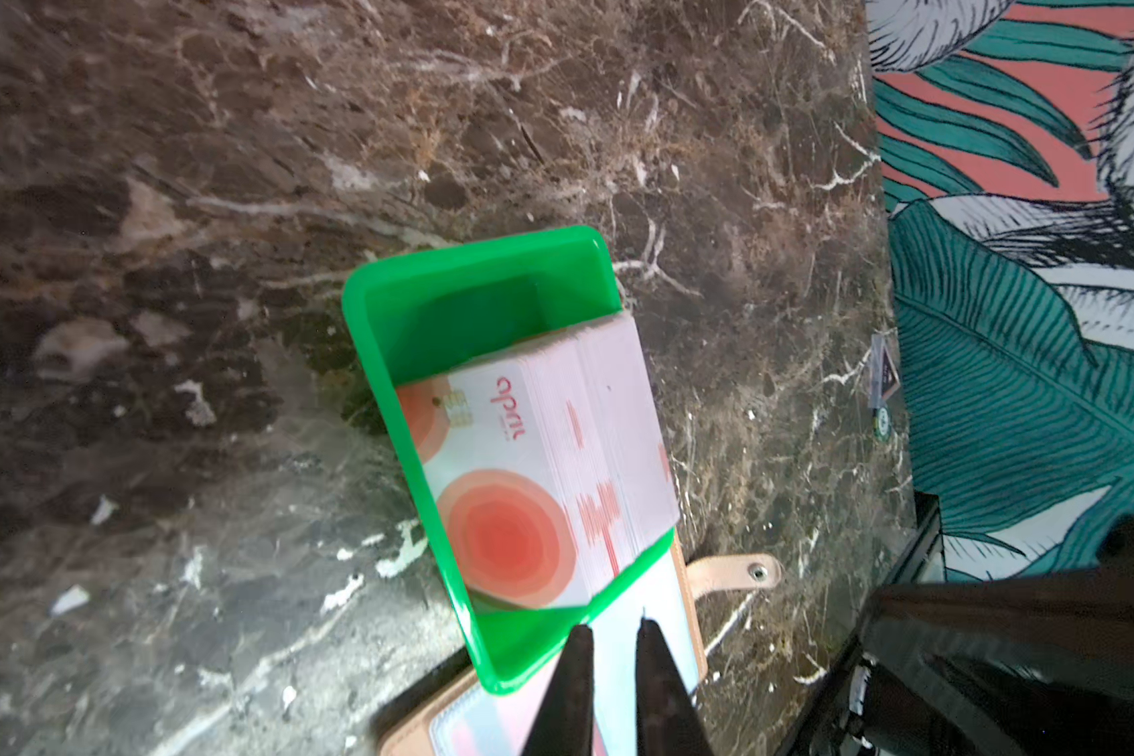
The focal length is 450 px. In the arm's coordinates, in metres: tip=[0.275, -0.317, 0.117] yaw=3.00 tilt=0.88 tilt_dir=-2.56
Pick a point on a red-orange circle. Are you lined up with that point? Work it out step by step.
Red-orange circle: at (506, 523)
Going straight down, the gripper lands at: (432, 550)
Gap right in the picture ≈ 0.012 m
Gap up in the picture ≈ 0.013 m
Picture right, in the arm's axes = (cos(yaw), sin(yaw)) = (cos(3.00), sin(3.00)) = (-0.990, 0.141)
Picture up, in the arm's axes = (-sin(yaw), cos(yaw)) = (-0.141, -0.990)
Move = gap right × picture right + gap up × picture up = 0.012 × (-0.990, 0.141) + 0.013 × (-0.141, -0.990) = (-0.014, -0.011) m
New position = tip + move = (0.275, -0.317) + (-0.014, -0.011) = (0.261, -0.328) m
Distance to move = √((-0.014)² + (-0.011)²) = 0.018 m
Lined up (within 0.02 m)? 0.018 < 0.02, so yes
